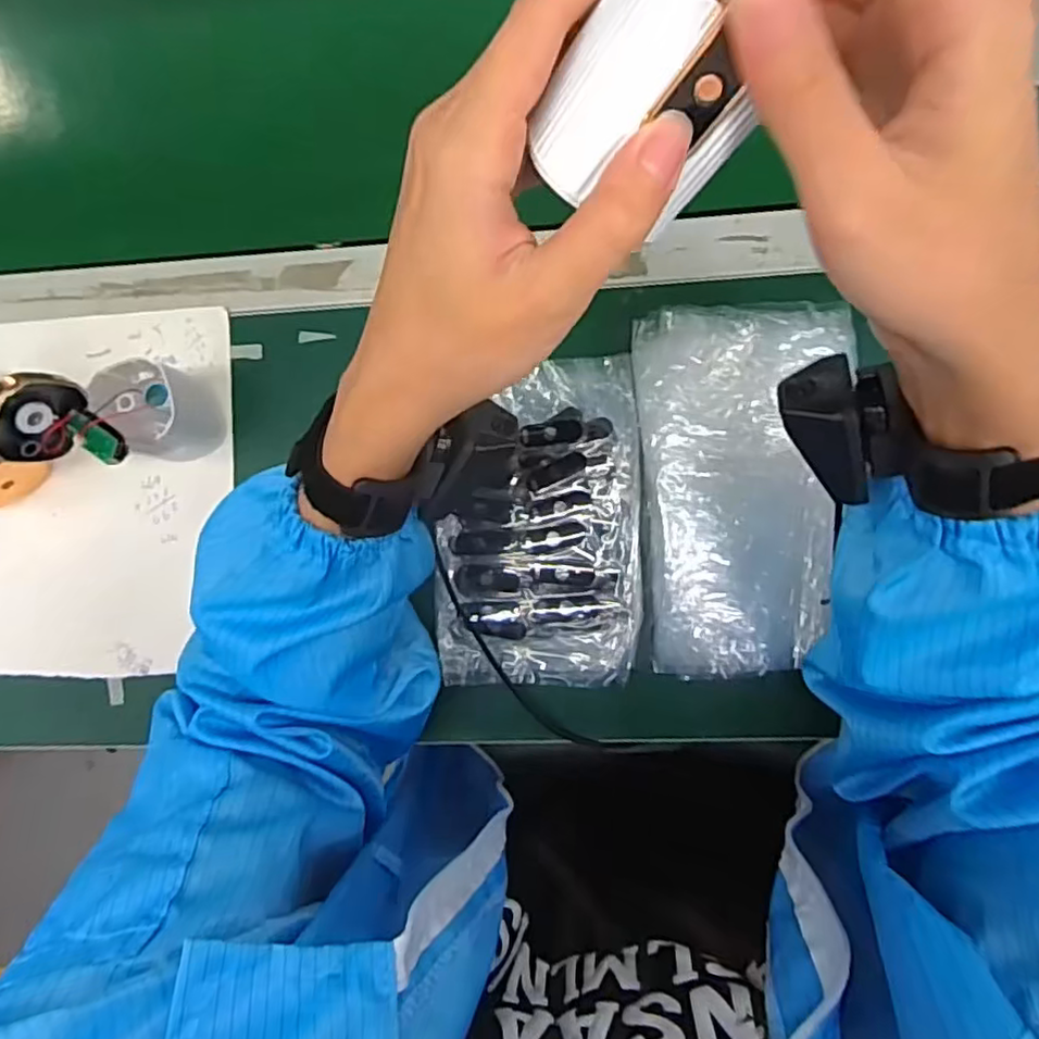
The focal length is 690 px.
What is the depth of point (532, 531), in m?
0.439
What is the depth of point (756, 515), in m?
0.413
